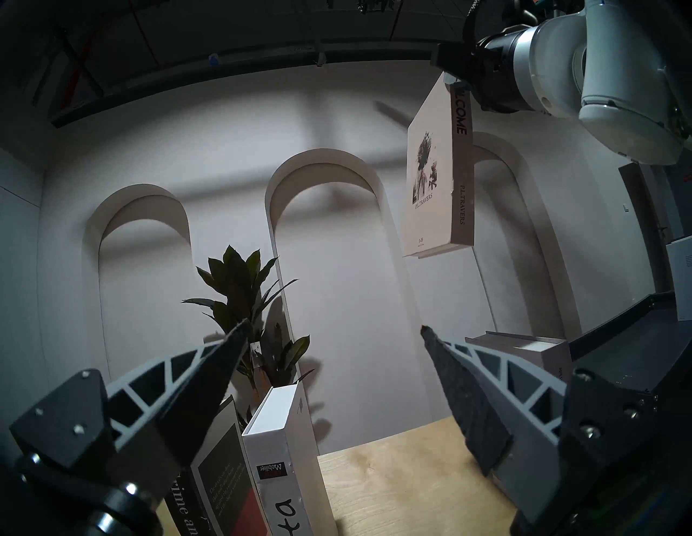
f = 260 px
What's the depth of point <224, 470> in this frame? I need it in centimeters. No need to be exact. about 28 cm
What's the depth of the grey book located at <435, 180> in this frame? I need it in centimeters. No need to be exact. about 31 cm
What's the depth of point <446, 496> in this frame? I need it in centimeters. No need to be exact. about 38 cm
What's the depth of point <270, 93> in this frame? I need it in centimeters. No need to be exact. about 182 cm
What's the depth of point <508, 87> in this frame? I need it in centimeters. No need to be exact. about 19 cm
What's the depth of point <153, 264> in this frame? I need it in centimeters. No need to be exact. about 168 cm
